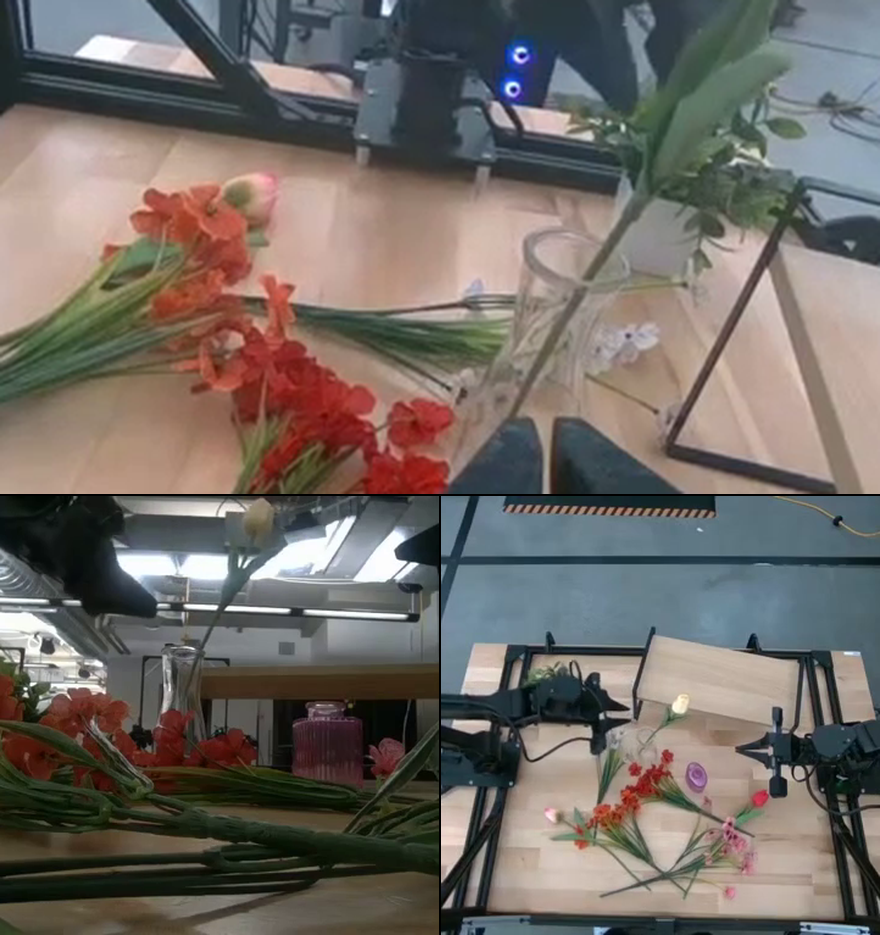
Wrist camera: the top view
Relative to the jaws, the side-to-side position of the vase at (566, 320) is 3.0 cm right.
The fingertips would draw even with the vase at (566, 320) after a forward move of 19.6 cm.
